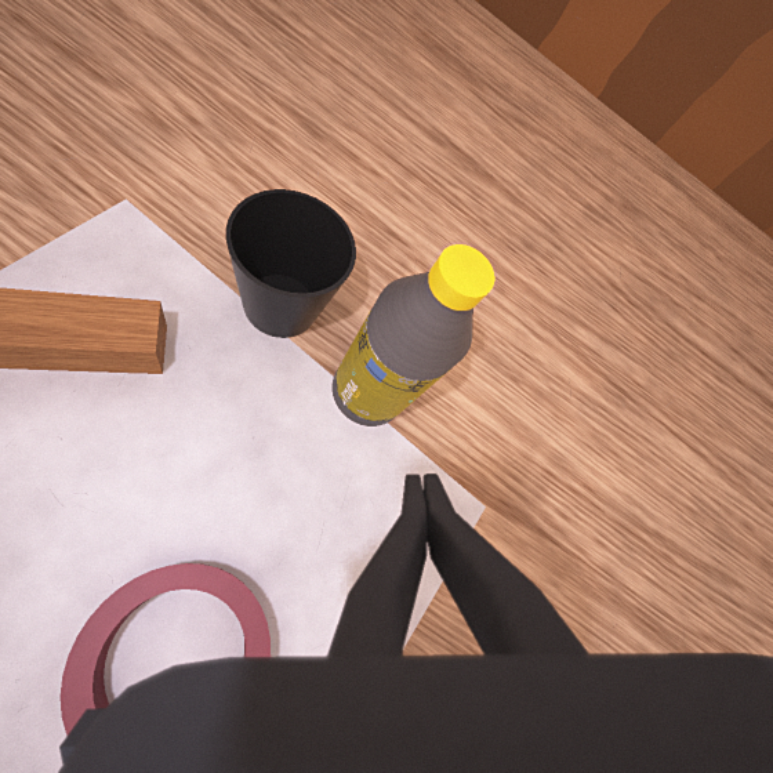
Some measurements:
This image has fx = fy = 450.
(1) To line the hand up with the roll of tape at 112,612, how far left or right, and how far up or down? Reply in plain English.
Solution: 161 mm left and 110 mm down should do it.
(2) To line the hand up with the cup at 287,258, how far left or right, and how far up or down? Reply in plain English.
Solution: 91 mm left and 88 mm up should do it.
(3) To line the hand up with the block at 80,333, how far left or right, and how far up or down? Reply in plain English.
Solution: 201 mm left and 37 mm up should do it.
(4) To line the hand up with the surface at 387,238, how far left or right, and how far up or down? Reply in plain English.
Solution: 11 mm left and 113 mm up should do it.
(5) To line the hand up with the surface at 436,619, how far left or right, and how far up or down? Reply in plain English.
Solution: 25 mm right and 169 mm down should do it.
